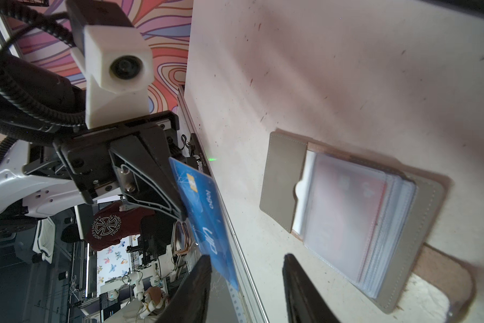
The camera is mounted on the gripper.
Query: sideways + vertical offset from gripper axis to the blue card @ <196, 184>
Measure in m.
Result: 0.030m left / 0.026m up
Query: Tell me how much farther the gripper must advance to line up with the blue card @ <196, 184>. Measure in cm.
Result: Approximately 3.0cm
